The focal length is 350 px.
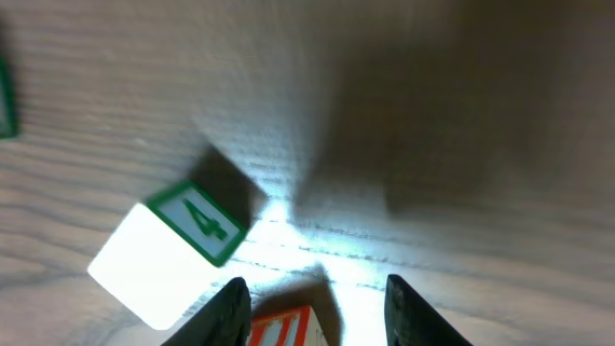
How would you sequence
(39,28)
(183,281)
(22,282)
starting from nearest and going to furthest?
(183,281) < (39,28) < (22,282)

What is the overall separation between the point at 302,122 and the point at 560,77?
7.8 cm

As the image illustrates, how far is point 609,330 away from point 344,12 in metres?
0.137

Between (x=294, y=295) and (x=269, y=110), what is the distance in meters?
0.068

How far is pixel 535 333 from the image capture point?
0.392 feet

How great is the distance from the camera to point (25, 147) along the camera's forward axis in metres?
0.133

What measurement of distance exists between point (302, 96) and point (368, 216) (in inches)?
1.80

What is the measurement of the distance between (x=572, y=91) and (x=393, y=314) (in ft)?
0.274

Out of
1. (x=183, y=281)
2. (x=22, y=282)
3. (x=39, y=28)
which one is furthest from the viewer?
(x=22, y=282)

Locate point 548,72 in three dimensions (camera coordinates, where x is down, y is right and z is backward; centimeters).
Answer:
(-3.0, 7.1, -10.2)

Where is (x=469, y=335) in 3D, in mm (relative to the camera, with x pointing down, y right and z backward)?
(58, 58, -123)

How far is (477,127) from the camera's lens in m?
0.108

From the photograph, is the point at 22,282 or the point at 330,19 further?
the point at 22,282

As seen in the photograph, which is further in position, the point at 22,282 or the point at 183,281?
the point at 22,282

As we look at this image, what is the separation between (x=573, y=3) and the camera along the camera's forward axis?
0.319ft

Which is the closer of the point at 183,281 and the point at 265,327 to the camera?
the point at 183,281

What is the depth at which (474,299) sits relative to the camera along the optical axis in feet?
0.394

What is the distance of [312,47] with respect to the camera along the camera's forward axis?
110 millimetres

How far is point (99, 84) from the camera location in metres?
0.123

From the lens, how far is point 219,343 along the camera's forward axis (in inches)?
2.88

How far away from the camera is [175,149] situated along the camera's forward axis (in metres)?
0.124

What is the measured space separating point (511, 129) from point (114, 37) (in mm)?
132

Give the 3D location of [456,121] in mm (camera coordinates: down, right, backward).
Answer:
(-16, 47, -109)
